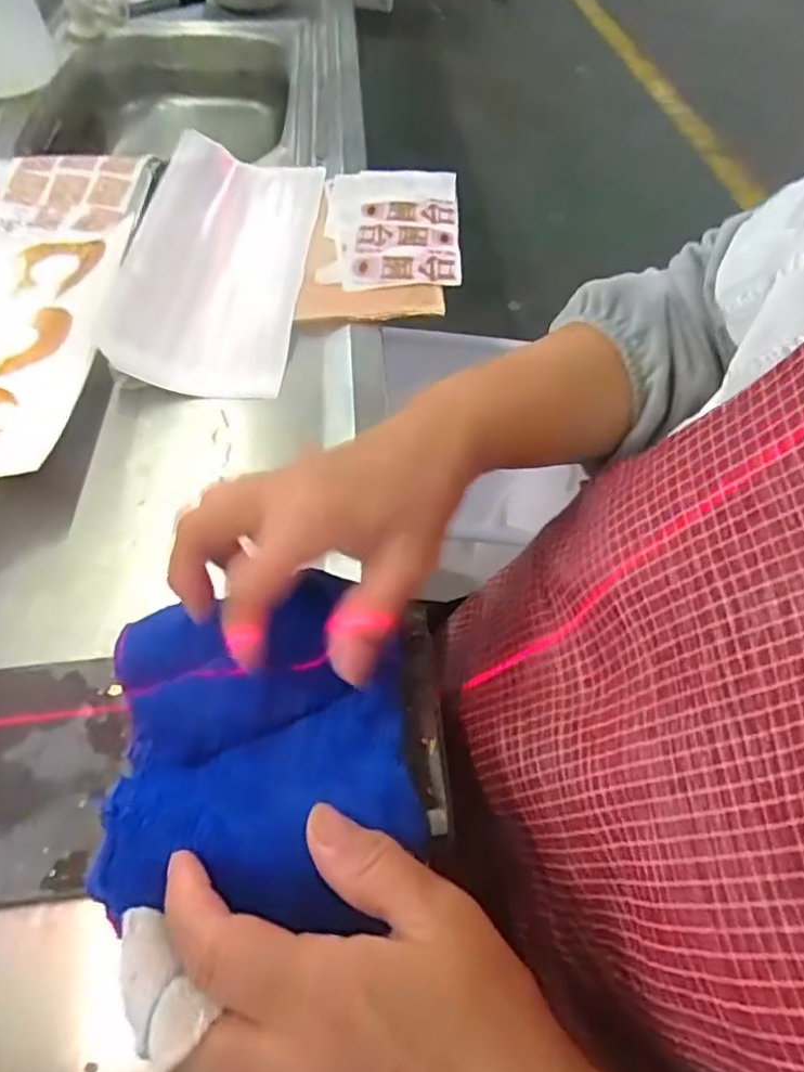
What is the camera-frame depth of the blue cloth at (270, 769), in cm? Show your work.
Edge pixels: (311, 571), (311, 934)
Actual size across the line of sight ~ 15.2 cm
Size in pixels = 934 - 571 = 363 px
Focal length ~ 640 px
Distance from the camera = focal length * actual size / size in pixels = 640 * 15.2 / 363 = 26.8 cm
